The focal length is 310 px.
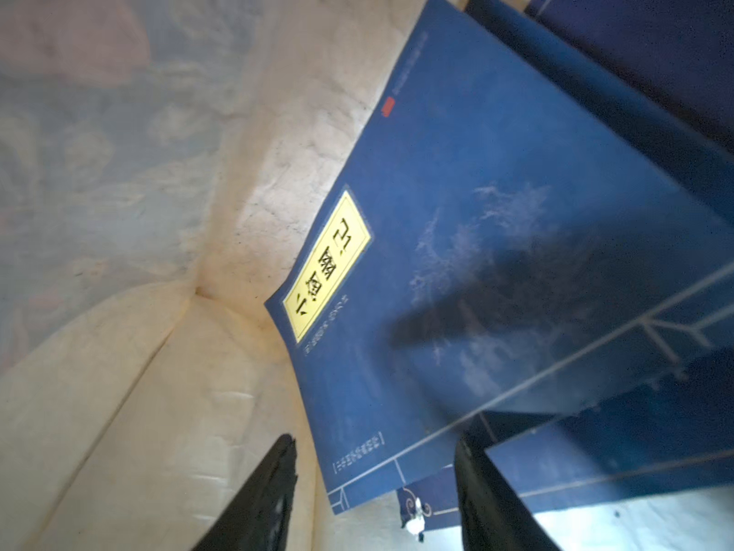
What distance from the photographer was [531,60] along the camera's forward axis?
92 mm

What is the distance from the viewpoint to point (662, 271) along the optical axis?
66 mm

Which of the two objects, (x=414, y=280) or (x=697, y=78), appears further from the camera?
(x=414, y=280)

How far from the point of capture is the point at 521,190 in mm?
87

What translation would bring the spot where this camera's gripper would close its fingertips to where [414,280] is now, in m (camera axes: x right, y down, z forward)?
(0.015, -0.049, 0.021)

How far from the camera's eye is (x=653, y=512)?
0.309 ft

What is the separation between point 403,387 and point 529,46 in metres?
0.115

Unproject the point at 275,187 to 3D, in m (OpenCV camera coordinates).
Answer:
(-0.047, -0.042, 0.159)

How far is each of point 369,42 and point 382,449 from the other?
0.500 feet

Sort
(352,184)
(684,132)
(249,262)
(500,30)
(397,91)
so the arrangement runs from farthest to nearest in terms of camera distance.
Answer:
(249,262)
(352,184)
(397,91)
(500,30)
(684,132)

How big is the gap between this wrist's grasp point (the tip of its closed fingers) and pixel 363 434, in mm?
44

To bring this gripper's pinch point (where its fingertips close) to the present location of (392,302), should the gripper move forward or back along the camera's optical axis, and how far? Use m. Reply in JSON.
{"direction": "forward", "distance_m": 0.029}

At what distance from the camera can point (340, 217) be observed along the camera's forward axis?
0.492ft

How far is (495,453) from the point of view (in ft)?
0.408

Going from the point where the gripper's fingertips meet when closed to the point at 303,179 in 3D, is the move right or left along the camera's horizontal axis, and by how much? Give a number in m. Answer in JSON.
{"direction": "left", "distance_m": 0.035}

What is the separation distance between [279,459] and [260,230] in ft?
0.392

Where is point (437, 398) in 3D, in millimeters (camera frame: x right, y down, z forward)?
(25, 40, 108)

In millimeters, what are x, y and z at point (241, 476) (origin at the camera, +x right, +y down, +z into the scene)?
(-62, 92, 154)

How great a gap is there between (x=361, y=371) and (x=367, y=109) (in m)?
0.107

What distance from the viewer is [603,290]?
0.074 meters

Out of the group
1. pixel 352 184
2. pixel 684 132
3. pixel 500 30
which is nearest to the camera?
pixel 684 132

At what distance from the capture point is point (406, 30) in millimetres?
117

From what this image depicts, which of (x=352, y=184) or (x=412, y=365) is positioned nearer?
(x=412, y=365)

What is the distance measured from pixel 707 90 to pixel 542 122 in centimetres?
3.5

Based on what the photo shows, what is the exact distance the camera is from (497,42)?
91 mm

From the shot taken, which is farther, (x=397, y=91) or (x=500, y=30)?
(x=397, y=91)

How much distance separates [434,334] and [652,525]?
8.6 centimetres
